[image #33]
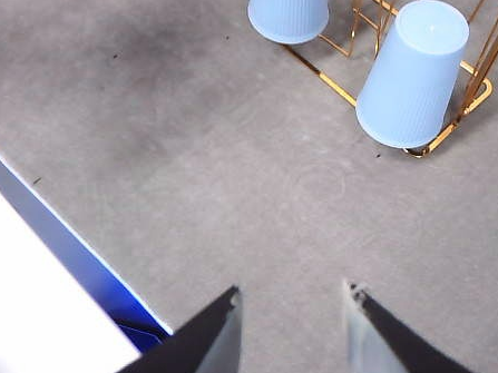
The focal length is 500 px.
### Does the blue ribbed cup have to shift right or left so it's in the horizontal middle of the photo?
Left.

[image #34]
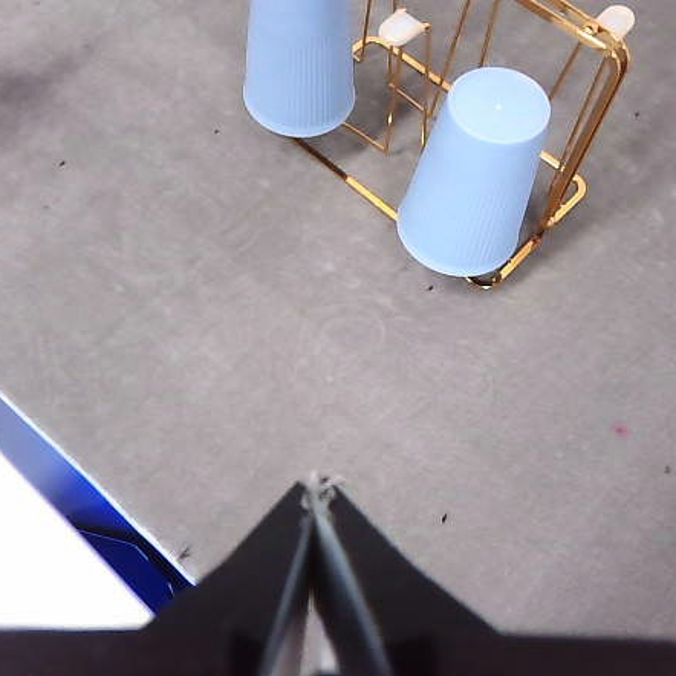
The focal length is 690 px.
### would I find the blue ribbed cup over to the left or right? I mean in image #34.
Right.

